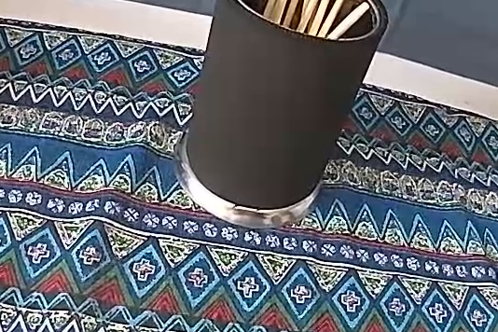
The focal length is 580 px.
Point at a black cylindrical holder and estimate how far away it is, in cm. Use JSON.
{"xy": [272, 100], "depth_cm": 34.3}
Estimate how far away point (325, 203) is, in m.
0.454
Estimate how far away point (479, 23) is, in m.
0.542
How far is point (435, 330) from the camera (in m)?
0.400
